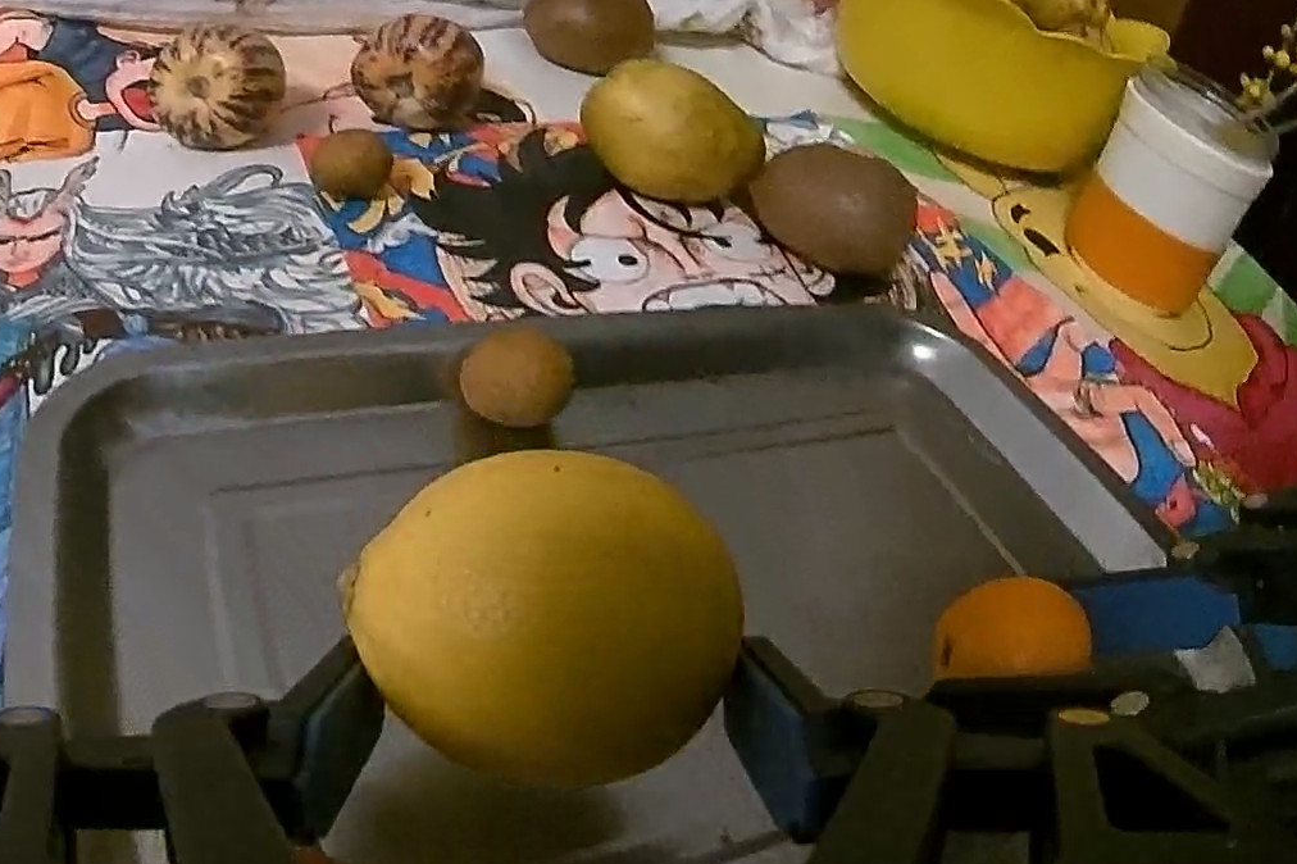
Query: The orange-white cup at <1182, 172> vs the metal tray at <868, 467>, which is nearer the lens?
Result: The metal tray is closest.
Query: Do you know how wide the yellow-green fruit at <547, 612> is?
Result: Probably around 2.1 in.
Query: Please estimate how far the orange-white cup at <1182, 172> lies from the metal tray at <868, 467>.
Result: Best guess: 9.4 in.
